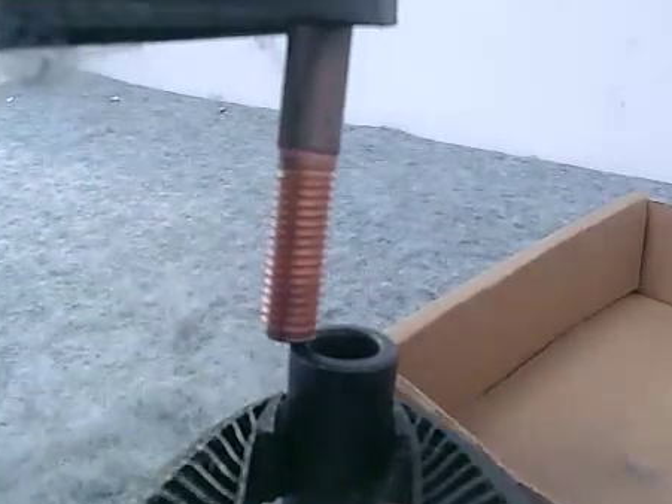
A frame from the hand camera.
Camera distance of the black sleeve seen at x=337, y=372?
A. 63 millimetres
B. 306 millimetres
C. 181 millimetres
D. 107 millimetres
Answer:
D
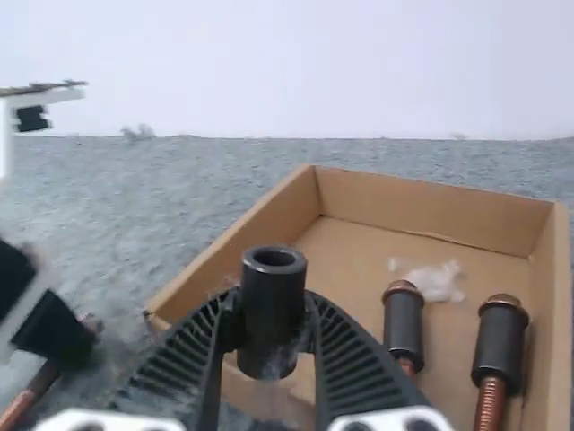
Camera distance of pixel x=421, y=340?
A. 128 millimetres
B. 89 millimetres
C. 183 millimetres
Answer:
C
